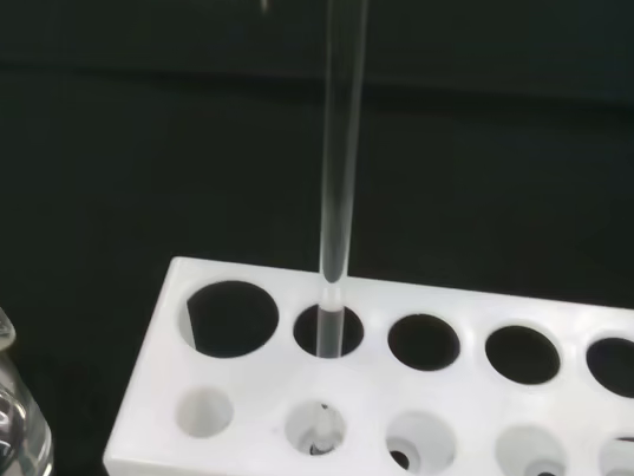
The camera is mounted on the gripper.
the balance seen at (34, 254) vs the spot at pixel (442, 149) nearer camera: not in view
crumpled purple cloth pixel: not found
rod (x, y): (342, 144)
